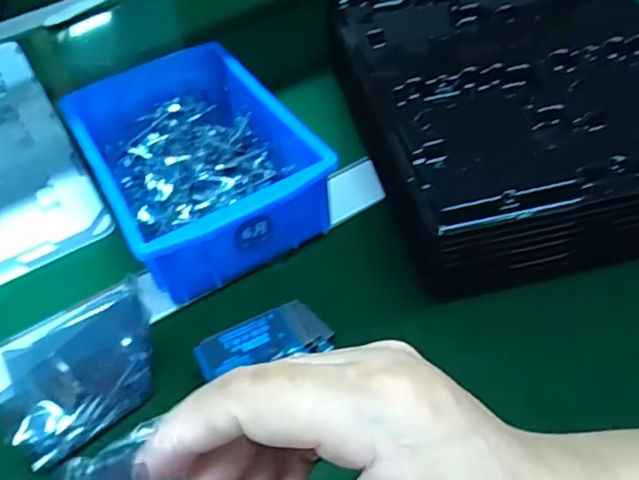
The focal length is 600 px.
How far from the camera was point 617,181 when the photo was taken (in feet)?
1.094

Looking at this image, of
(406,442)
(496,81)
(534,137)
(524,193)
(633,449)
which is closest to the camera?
(406,442)

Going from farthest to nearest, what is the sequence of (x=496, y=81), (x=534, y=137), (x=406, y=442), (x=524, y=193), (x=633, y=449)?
1. (x=496, y=81)
2. (x=534, y=137)
3. (x=524, y=193)
4. (x=633, y=449)
5. (x=406, y=442)

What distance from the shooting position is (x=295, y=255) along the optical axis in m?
0.405

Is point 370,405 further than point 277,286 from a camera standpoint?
No

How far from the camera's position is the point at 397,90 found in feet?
1.313

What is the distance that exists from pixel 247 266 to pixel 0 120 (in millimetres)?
316

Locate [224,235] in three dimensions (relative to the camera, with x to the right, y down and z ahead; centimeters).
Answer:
(-5.8, -0.3, 36.7)

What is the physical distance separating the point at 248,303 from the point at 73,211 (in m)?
0.161

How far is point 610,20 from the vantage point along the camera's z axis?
16.59 inches

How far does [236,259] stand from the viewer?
0.383 meters

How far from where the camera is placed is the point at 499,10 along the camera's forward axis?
458 mm

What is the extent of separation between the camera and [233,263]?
1.258 ft

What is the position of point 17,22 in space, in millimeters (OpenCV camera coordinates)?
(-339, -244, 672)

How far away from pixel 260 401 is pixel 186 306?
242mm

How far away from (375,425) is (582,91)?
33.3 centimetres

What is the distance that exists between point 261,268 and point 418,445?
0.266 metres

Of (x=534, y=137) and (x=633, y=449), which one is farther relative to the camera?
(x=534, y=137)

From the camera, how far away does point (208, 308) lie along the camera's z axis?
39.0 cm

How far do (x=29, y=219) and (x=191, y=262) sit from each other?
175 millimetres

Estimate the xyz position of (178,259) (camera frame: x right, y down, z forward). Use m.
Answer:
(-0.083, 0.011, 0.355)

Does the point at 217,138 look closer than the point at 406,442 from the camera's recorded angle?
No

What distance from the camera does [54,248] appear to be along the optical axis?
1.393 ft
